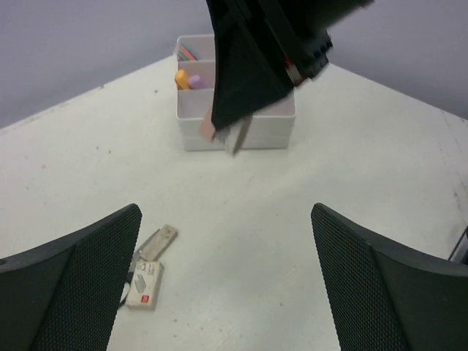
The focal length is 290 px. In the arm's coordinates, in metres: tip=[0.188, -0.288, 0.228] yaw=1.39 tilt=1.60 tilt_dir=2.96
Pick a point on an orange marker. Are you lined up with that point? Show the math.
Orange marker: at (180, 78)
Spot straight below the gripper: (236, 338)
Offset right in the image: about -0.081 m
Offset up in the image: about 0.335 m
Image right, in the arm's axes = (cos(yaw), sin(yaw)) = (cos(1.39), sin(1.39)) = (0.180, 0.984)
Image up, in the arm's axes = (-sin(yaw), cos(yaw)) = (-0.984, 0.180)
Move = offset right * image right + offset up * image up = -0.081 * (0.180, 0.984) + 0.335 * (-0.984, 0.180) = (-0.344, -0.019) m
Target = tip + move = (0.188, -0.288) + (-0.344, -0.019) = (-0.156, -0.307) m
Distance to move = sqrt((-0.344)^2 + (-0.019)^2) = 0.345 m
Lined up (within 0.02 m)? 0.345 >= 0.02, so no
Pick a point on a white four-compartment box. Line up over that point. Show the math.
White four-compartment box: at (270, 129)
Spot straight below the gripper: (236, 338)
Offset right in the image: about 0.060 m
Offset up in the image: about 0.289 m
Image right, in the arm's axes = (cos(yaw), sin(yaw)) = (cos(1.39), sin(1.39)) = (0.180, 0.984)
Image up, in the arm's axes = (-sin(yaw), cos(yaw)) = (-0.984, 0.180)
Move = offset right * image right + offset up * image up = 0.060 * (0.180, 0.984) + 0.289 * (-0.984, 0.180) = (-0.274, 0.111) m
Target = tip + move = (0.188, -0.288) + (-0.274, 0.111) = (-0.086, -0.177) m
Distance to move = sqrt((-0.274)^2 + 0.111^2) = 0.296 m
Lined up before moving (within 0.02 m)? 0.296 >= 0.02, so no
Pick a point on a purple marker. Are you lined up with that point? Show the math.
Purple marker: at (195, 82)
Spot straight below the gripper: (236, 338)
Offset right in the image: about -0.058 m
Offset up in the image: about 0.331 m
Image right, in the arm's axes = (cos(yaw), sin(yaw)) = (cos(1.39), sin(1.39)) = (0.180, 0.984)
Image up, in the arm's axes = (-sin(yaw), cos(yaw)) = (-0.984, 0.180)
Move = offset right * image right + offset up * image up = -0.058 * (0.180, 0.984) + 0.331 * (-0.984, 0.180) = (-0.336, 0.003) m
Target = tip + move = (0.188, -0.288) + (-0.336, 0.003) = (-0.148, -0.285) m
Distance to move = sqrt((-0.336)^2 + 0.003^2) = 0.336 m
Lined up (within 0.02 m)? 0.336 >= 0.02, so no
